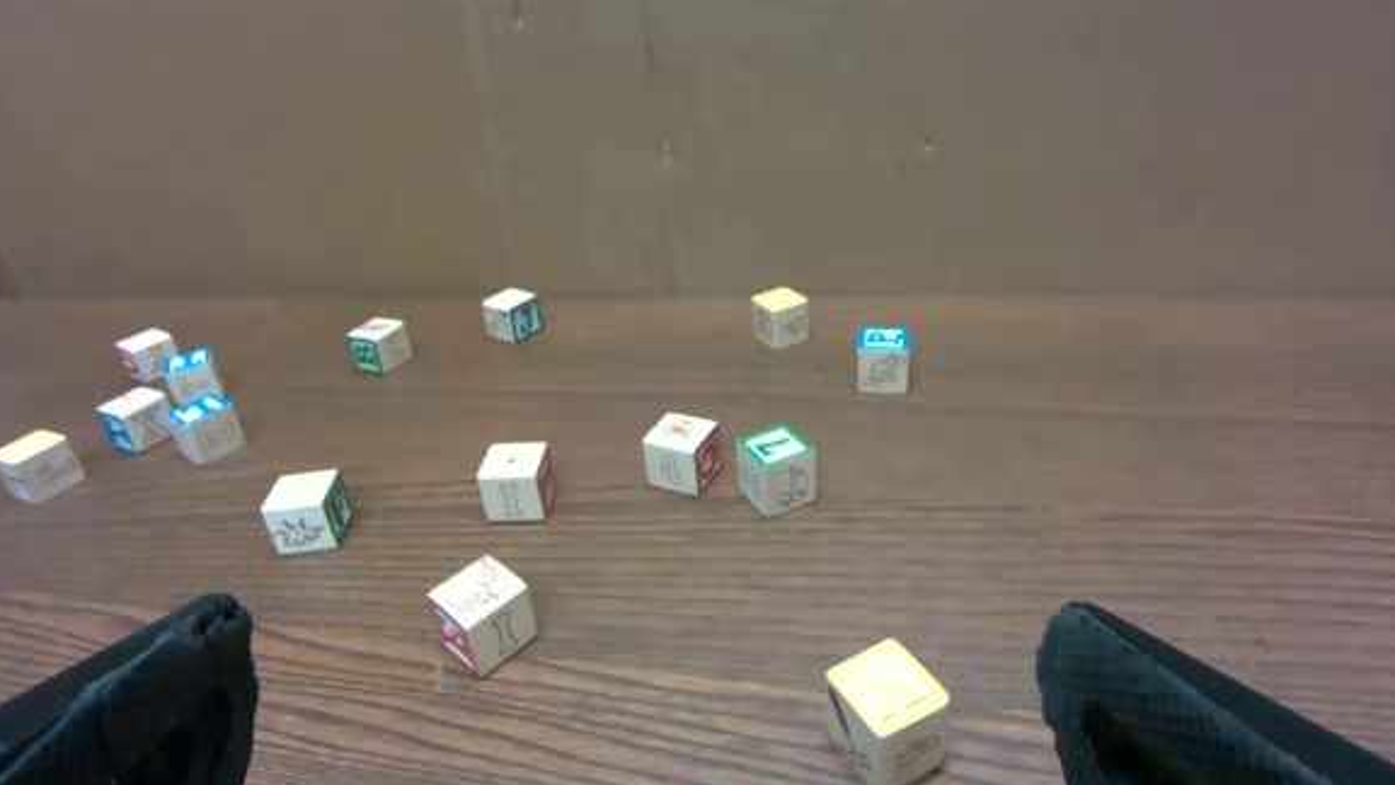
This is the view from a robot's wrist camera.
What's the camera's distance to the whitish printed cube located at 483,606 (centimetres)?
About 31.9 centimetres.
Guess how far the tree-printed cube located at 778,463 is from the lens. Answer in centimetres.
About 38.6 centimetres from the camera.
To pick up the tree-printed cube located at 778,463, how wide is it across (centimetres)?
Best guess: 3.8 centimetres.
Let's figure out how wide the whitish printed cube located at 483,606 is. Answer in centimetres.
About 4.2 centimetres, judging by the image.
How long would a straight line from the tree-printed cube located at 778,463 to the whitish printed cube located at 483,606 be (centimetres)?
About 15.3 centimetres apart.
